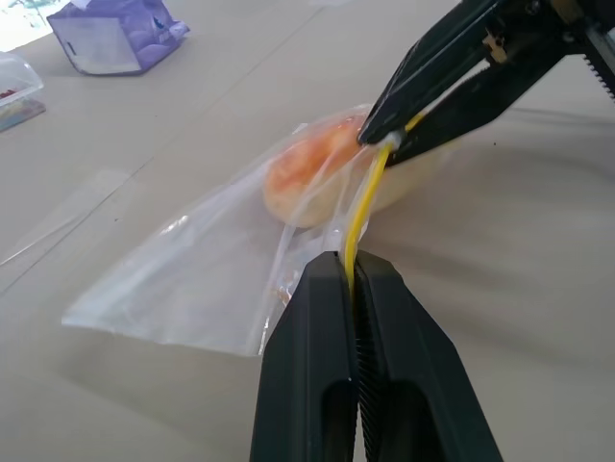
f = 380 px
- nearest to cam (the surface at <389, 313>|the orange-yellow bun at pixel <313, 178>): the surface at <389, 313>
- depth order the surface at <106, 392> vs the surface at <300, 49> - farther: the surface at <300, 49>
- less depth (the surface at <36, 124> vs the surface at <528, 80>): the surface at <528, 80>
- depth diff the surface at <479, 257> - the surface at <310, 274>: 9.6 centimetres
- estimated 3D distance, the orange-yellow bun at pixel <313, 178> to the surface at <528, 80>: 9.6 centimetres
